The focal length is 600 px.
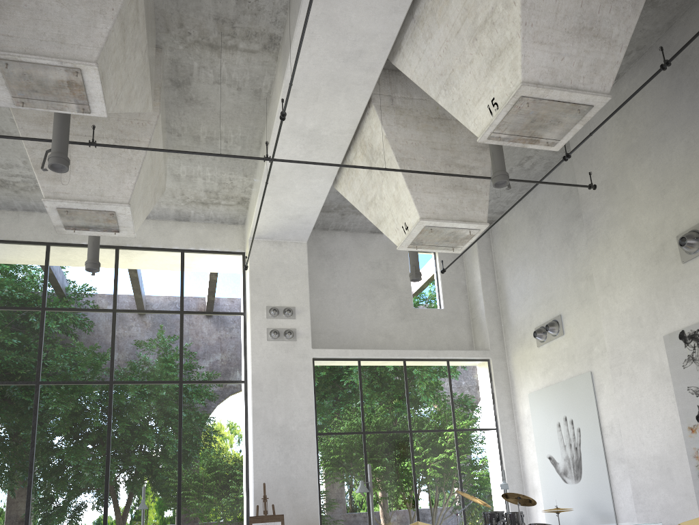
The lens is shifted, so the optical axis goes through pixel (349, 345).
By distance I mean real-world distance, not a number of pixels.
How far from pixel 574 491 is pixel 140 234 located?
37.4ft

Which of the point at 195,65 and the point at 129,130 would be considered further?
the point at 195,65

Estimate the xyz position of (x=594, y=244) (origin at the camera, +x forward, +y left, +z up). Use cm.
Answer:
(1124, -460, 190)

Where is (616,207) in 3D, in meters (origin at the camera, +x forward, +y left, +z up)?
(10.68, -4.76, 2.46)

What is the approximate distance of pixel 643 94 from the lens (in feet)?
33.0

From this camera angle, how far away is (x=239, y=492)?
83.7 feet

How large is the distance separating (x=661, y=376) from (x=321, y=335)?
7806 millimetres

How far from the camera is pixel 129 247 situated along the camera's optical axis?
14.2m

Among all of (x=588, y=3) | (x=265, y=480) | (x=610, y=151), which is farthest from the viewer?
(x=265, y=480)

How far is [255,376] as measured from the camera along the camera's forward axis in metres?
13.4

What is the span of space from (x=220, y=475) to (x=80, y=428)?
19.7 ft

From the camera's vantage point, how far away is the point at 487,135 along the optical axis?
24.8ft

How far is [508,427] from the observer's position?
14.6 metres

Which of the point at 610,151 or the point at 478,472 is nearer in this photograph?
the point at 610,151

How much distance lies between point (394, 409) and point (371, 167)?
26843 millimetres

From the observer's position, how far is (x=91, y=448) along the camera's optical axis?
81.9 feet

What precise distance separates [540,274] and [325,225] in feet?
18.0

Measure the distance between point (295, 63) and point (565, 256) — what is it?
7763 mm

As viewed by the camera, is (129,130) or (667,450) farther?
(667,450)

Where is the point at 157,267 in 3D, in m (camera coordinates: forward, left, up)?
(28.60, 9.17, 3.73)

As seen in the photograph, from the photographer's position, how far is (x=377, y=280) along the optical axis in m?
15.7

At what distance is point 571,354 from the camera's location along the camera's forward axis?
41.4 feet

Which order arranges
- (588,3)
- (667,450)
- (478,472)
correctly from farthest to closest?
1. (478,472)
2. (667,450)
3. (588,3)
